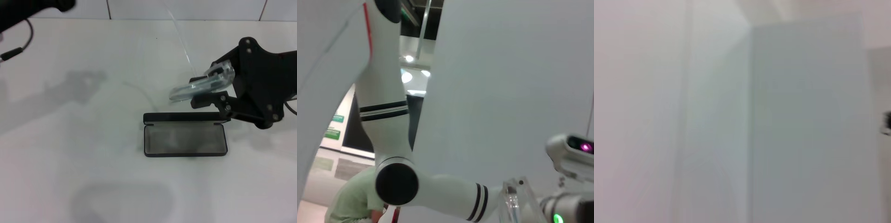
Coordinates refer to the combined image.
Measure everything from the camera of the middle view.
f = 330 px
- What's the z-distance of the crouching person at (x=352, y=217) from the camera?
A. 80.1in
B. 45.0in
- A
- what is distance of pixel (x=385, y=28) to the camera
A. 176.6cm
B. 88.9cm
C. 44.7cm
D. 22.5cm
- C
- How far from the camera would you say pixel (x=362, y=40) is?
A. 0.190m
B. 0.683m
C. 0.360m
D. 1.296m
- C
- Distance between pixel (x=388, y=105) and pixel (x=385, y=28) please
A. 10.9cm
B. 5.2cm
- A
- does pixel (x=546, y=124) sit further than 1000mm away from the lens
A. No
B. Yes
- A
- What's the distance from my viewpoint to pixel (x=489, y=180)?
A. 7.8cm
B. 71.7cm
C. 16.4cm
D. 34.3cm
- B
